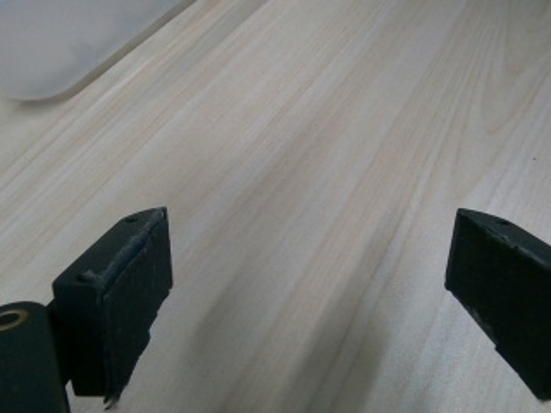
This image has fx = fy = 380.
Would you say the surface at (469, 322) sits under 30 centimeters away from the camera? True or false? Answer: true
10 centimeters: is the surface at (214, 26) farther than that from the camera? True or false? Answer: true
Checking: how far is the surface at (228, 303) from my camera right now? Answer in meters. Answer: 0.127 meters
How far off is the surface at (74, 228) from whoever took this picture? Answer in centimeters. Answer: 13.7 centimeters
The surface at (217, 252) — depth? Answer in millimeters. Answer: 135 millimeters
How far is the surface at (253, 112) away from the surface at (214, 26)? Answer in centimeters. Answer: 6.0 centimeters
